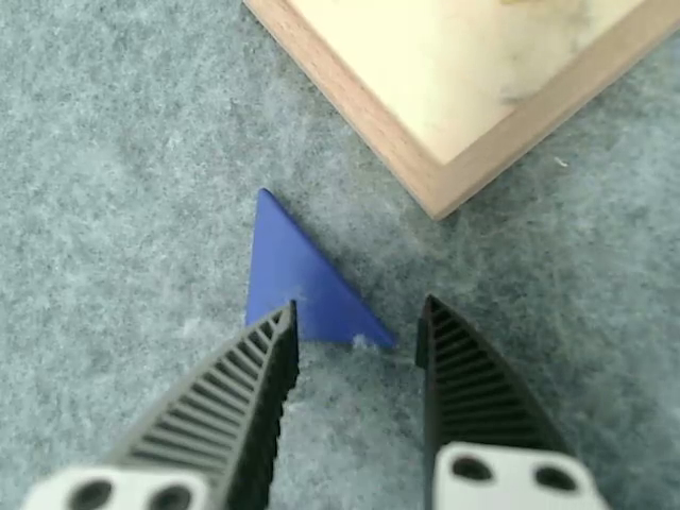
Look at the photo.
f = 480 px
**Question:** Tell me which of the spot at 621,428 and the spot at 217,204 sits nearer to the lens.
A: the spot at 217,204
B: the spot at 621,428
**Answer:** B

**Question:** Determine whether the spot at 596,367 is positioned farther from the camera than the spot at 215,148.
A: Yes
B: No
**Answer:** B

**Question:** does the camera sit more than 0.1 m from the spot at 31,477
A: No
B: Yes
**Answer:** B

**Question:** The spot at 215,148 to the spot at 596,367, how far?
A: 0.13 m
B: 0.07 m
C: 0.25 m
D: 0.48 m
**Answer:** A

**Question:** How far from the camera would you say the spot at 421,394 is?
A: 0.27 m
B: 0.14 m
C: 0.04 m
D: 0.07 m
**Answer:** B

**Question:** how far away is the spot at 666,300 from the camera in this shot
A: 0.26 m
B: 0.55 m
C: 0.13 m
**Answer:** C

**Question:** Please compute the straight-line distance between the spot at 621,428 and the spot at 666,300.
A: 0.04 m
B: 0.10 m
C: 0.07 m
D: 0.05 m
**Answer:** A

